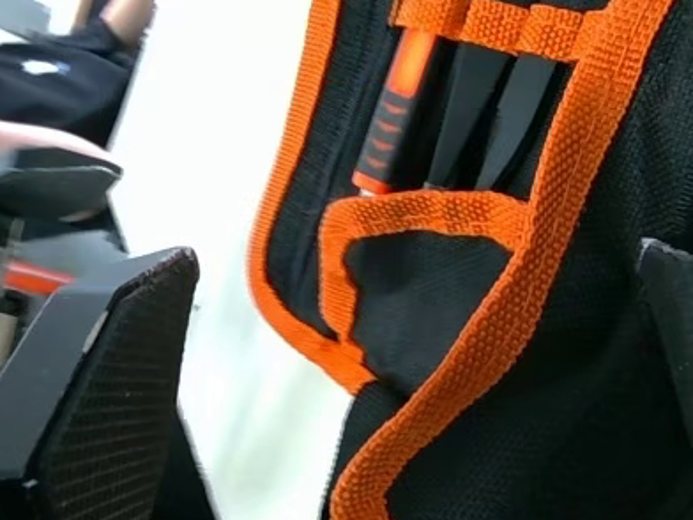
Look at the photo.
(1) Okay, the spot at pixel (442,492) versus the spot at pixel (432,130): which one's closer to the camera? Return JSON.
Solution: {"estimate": "spot at pixel (442,492)"}
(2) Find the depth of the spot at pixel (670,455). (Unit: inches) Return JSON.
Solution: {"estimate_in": 3.7}
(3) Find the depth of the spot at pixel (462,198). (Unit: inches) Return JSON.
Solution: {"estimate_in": 5.1}
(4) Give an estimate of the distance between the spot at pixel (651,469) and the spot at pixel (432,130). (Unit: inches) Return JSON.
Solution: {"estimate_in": 3.2}
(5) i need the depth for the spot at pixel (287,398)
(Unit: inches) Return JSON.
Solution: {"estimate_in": 8.2}
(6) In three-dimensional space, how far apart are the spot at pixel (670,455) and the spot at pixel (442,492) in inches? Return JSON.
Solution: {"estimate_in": 1.4}
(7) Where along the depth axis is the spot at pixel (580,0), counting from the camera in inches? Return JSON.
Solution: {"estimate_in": 4.6}
